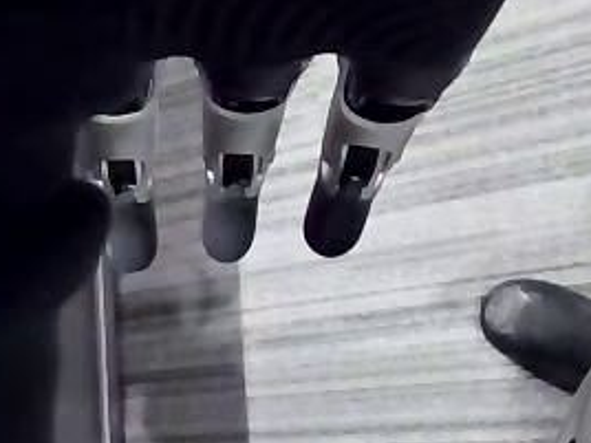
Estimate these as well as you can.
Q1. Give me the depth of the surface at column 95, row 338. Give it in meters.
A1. 0.431 m from the camera.

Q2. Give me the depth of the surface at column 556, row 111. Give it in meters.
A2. 0.567 m from the camera.

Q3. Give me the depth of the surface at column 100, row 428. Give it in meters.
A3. 0.416 m from the camera.

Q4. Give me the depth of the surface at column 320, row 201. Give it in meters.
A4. 0.166 m from the camera.

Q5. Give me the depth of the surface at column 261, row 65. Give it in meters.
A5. 0.094 m from the camera.

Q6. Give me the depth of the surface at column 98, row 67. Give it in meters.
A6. 0.062 m from the camera.

